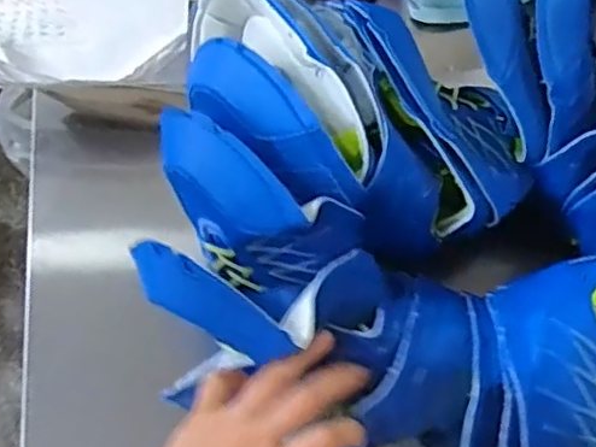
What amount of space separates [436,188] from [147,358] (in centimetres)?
35.7

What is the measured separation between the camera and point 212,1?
52.4 cm

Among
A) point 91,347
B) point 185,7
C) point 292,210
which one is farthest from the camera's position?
point 91,347

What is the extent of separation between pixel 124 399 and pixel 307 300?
0.332 m

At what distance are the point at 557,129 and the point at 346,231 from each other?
0.573ft

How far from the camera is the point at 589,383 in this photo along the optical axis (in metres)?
0.432

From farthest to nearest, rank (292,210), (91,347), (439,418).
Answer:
1. (91,347)
2. (439,418)
3. (292,210)

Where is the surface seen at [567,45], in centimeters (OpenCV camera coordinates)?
(20.0, -13.2, 50.8)

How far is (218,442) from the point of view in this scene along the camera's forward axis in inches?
16.94

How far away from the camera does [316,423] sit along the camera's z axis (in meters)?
0.430

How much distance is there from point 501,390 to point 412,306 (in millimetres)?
75

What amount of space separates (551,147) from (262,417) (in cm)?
27.5

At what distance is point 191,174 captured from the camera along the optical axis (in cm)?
47.9

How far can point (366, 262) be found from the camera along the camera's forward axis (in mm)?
471

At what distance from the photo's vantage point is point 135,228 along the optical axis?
810 mm

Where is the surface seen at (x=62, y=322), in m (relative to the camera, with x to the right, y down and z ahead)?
(-0.204, 0.084, 0.633)

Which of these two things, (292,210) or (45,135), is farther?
(45,135)

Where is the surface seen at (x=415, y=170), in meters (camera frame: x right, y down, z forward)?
(0.081, -0.037, 0.480)

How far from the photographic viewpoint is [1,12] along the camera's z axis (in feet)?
1.908

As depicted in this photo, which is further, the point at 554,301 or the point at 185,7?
the point at 185,7

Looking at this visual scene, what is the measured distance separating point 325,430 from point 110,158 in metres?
0.414

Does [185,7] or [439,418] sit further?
[185,7]

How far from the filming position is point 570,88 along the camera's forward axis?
501mm
